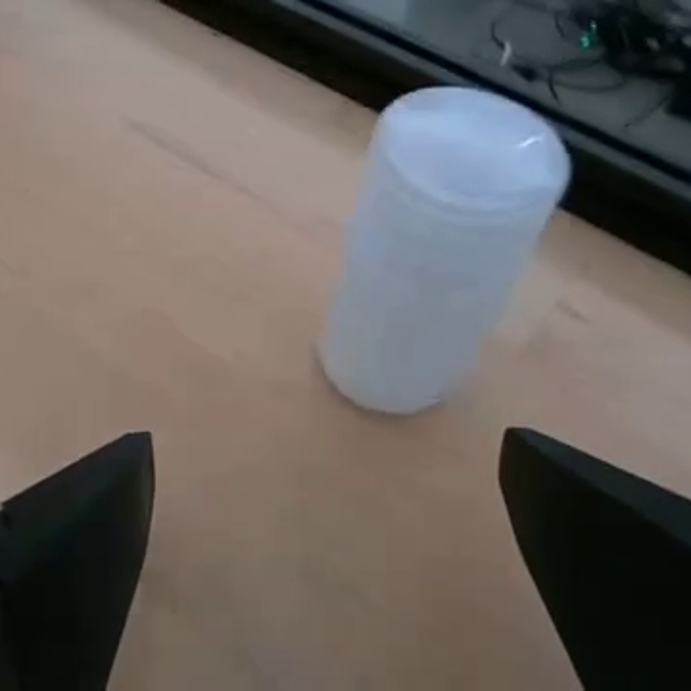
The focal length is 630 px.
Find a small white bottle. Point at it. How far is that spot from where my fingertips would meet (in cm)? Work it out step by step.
Where the fingertips would meet: pixel (328, 455), depth ≈ 10.9 cm
Small white bottle: pixel (442, 248), depth ≈ 10.0 cm
Ahead = object depth - fingertip depth = 10.0 - 10.9 = -0.9 cm
Right of the fingertips ≈ 1.7 cm
Down from the fingertips ≈ -3.5 cm
Straight-line distance = √(ahead² + right² + down²) = √((-0.9)² + 1.7² + (-3.5)²) = 4.0 cm
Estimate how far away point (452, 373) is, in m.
0.127
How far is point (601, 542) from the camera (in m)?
0.079
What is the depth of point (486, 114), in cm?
10.4
